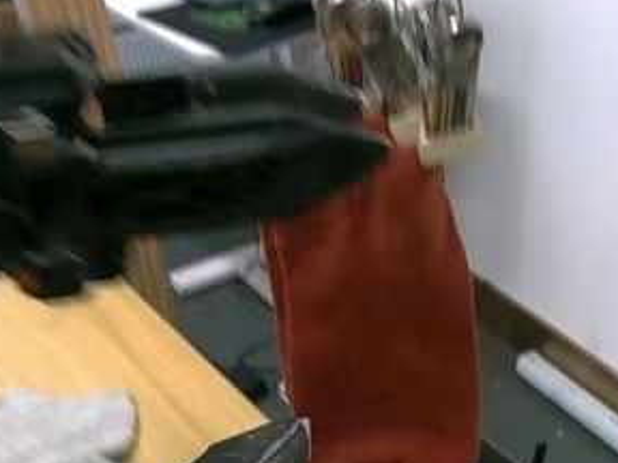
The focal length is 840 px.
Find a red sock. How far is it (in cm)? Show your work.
Location: (372, 279)
Edge pixels: (284, 365), (475, 337)
Apparent size = √((475 - 284)² + (365 - 337)²) = 193 px
Real size ≈ 8.3 cm
Distance = focal length × real size / apparent size = 840 × 8.3 / 193 = 36.1 cm
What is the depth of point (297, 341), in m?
0.34
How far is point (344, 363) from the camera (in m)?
0.35
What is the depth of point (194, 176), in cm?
19.7
